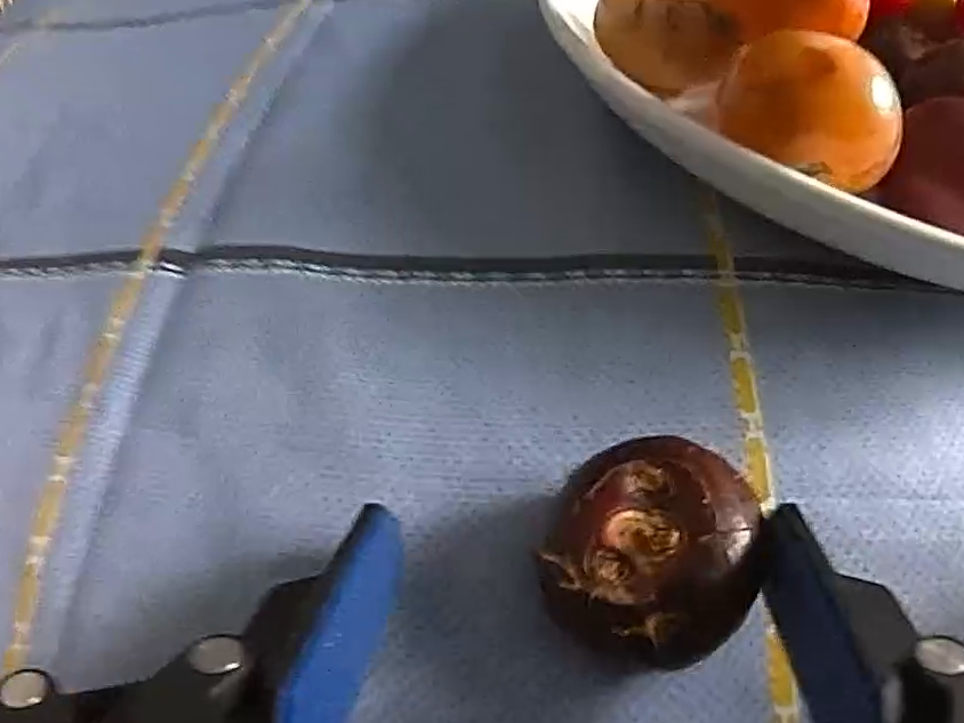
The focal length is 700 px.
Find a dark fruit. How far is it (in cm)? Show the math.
Pixel: (649, 552)
Edges: (556, 511), (755, 594)
Span in the image = sqrt((755 - 556)**2 + (594 - 511)**2) = 216 px
True span ~ 3.6 cm
Distance from the camera = focal length * true span / span in the image = 700 * 3.6 / 216 = 11.7 cm
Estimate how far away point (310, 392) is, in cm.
14.8
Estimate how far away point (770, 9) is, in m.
0.15
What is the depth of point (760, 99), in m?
0.14
